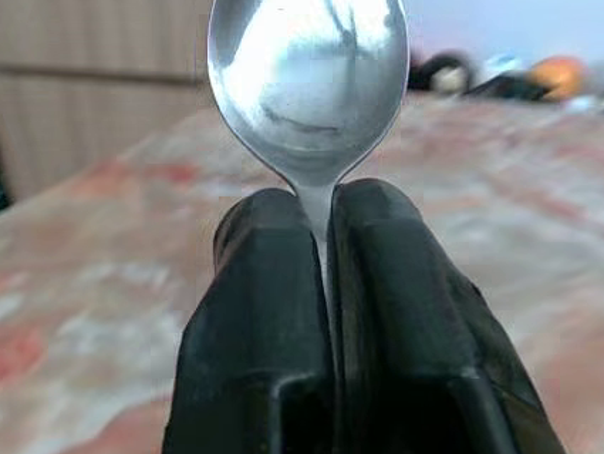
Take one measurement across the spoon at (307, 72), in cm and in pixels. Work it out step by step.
Real size ≈ 4.1 cm
Edge pixels: (210, 20), (393, 119)
Apparent size = sqrt((393 - 210)^2 + (119 - 20)^2) = 208 px
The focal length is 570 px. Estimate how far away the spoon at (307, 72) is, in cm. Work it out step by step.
Depth = focal length * real size / apparent size = 570 * 4.1 / 208 = 11.2 cm
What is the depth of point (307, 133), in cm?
11.0
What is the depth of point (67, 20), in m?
1.03
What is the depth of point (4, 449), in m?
0.27
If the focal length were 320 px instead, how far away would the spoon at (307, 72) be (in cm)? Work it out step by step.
Depth = focal length * real size / apparent size = 320 * 4.1 / 208 = 6.3 cm
